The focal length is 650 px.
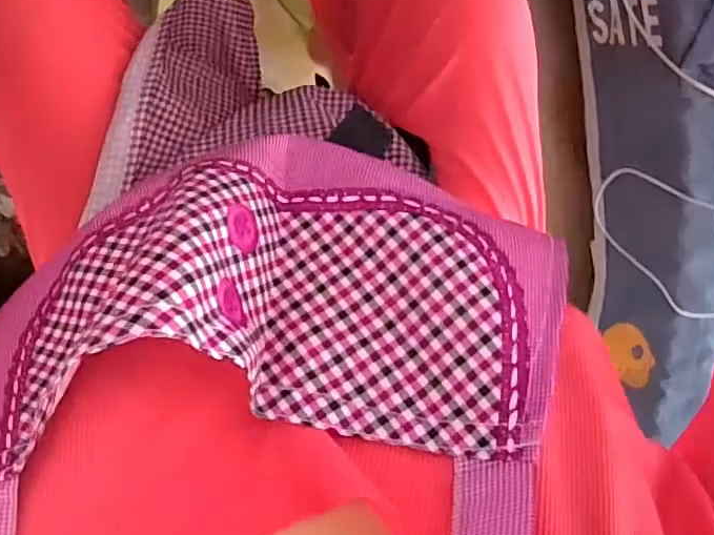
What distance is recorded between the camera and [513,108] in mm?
423

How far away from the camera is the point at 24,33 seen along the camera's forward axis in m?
0.37

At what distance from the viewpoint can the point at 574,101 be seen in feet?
3.27

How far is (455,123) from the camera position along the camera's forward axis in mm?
420

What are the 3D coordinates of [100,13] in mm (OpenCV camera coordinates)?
(-165, -173, 386)

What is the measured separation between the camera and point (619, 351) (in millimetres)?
999

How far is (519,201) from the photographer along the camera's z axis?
1.445ft

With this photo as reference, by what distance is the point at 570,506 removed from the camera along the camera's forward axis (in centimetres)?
17.5

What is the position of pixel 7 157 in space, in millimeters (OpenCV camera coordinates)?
(-245, -79, 406)

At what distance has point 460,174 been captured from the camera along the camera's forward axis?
0.43 meters

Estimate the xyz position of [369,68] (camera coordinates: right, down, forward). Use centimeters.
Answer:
(1.4, -14.3, 46.2)

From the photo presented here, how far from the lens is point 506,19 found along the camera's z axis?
0.41 metres
